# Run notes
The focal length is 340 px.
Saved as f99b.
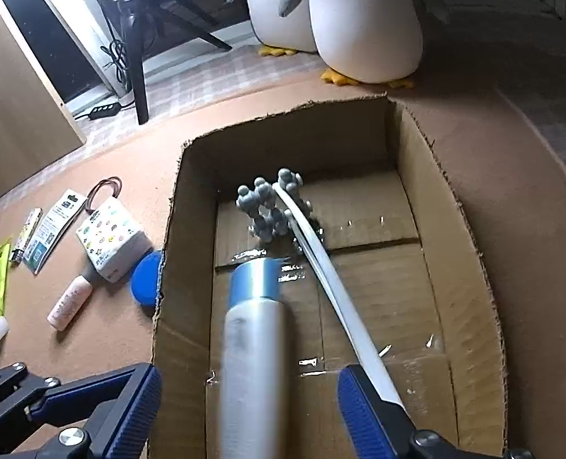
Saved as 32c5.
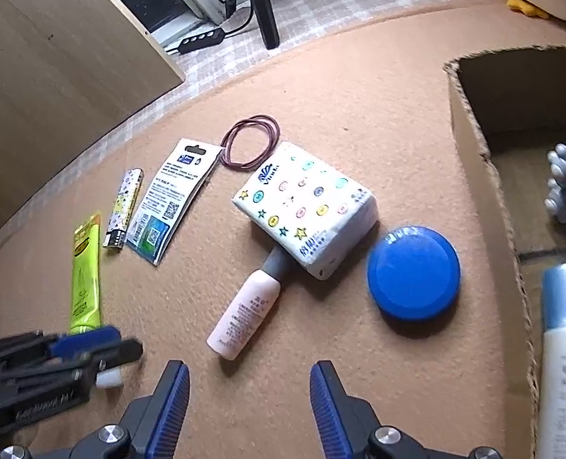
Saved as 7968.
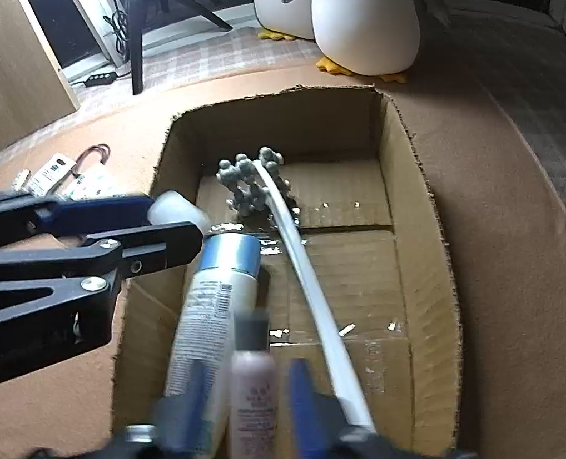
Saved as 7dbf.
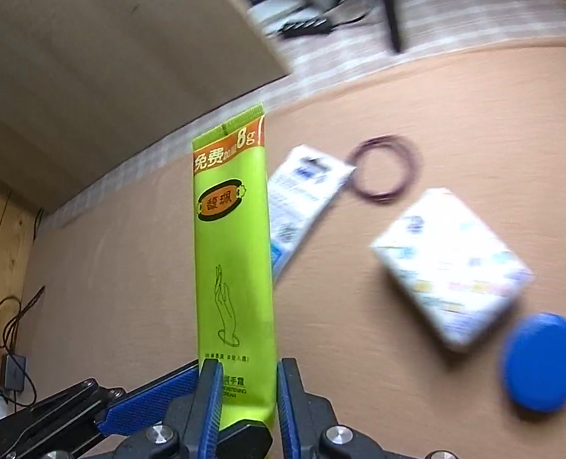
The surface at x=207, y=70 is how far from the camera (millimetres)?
332 millimeters

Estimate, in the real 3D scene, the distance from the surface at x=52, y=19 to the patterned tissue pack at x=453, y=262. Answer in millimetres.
424 millimeters

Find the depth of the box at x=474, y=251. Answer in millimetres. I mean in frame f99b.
157 millimeters

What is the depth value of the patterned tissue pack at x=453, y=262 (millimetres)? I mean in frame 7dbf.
158 millimeters

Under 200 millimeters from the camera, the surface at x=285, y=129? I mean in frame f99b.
no

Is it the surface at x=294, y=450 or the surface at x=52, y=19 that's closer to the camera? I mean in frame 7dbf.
the surface at x=294, y=450

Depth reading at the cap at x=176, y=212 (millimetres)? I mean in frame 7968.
168 millimeters

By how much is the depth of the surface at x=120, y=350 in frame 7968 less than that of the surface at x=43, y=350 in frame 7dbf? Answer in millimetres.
259 millimeters

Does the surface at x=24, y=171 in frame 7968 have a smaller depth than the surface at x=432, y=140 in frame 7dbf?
no

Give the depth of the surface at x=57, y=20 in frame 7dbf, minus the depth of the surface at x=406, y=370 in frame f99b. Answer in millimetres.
80 millimeters

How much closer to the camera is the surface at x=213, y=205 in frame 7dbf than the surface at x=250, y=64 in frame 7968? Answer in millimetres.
270 millimeters

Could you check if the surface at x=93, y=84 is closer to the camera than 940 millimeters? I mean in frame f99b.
yes

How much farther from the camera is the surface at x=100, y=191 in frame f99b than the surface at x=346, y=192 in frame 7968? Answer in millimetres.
101 millimeters

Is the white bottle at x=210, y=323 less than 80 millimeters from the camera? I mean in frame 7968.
no

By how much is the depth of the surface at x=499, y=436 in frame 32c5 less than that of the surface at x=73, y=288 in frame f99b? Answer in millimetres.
146 millimeters

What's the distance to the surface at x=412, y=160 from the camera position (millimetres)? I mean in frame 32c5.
204 millimeters

